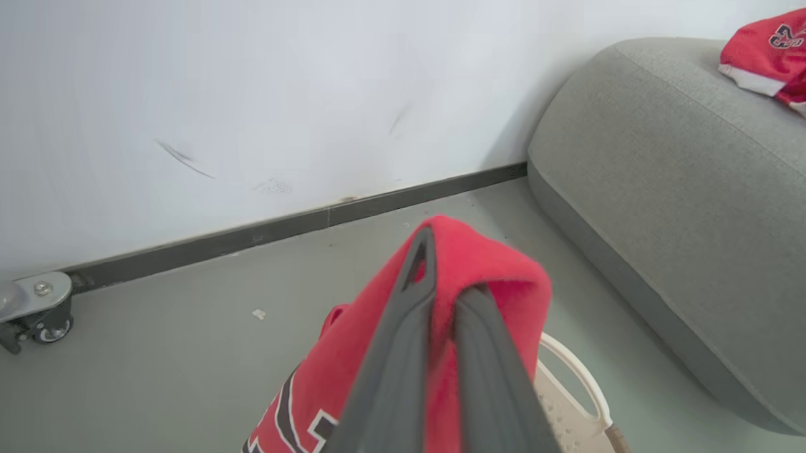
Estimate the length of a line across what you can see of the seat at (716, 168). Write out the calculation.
True size ≈ 50.1 cm
Edges: (716, 41), (716, 399)
Apparent size = 399 − 41 = 358 px
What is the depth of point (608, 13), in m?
0.534
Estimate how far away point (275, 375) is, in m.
0.379
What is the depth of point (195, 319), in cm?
39.5
